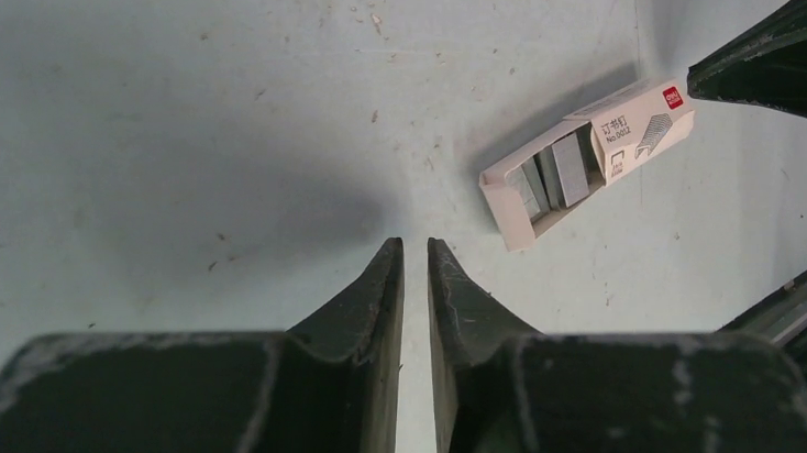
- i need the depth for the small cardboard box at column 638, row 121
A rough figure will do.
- That's 19 centimetres.
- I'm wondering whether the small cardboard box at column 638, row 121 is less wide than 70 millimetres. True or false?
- True
